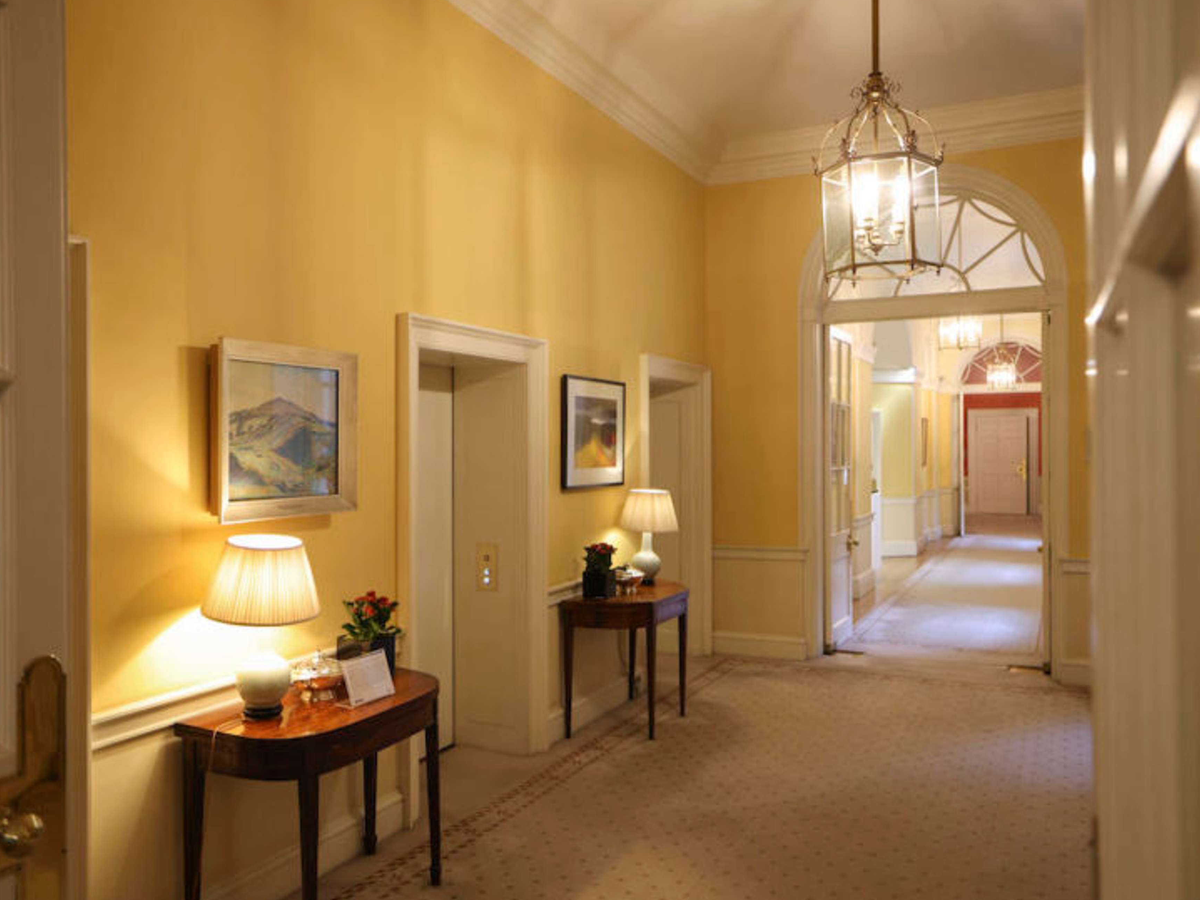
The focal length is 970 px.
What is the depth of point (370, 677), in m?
3.479
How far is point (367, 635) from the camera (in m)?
3.801
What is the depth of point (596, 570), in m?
5.695
